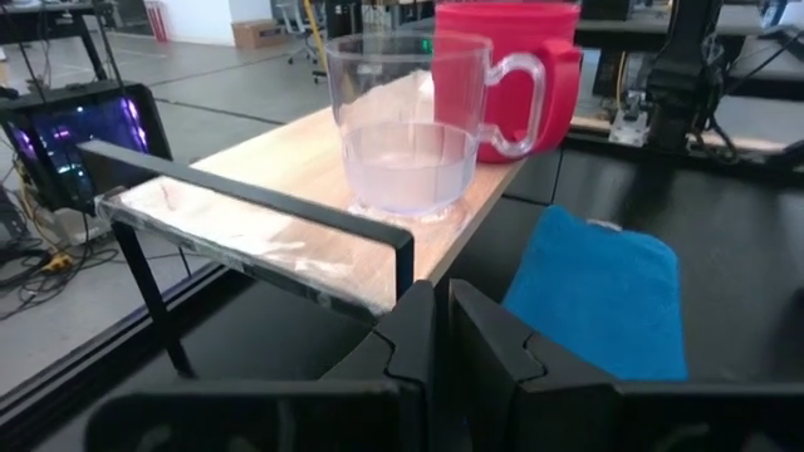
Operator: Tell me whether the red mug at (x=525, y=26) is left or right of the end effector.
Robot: I'd say right.
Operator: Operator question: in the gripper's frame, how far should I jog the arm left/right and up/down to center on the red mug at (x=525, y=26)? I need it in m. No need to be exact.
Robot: The gripper should go 0.05 m right and 0.08 m up.
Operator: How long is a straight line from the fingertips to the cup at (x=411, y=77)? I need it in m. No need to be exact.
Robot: I'd put it at 0.09 m.
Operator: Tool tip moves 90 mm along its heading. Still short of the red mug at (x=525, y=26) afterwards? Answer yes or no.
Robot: yes
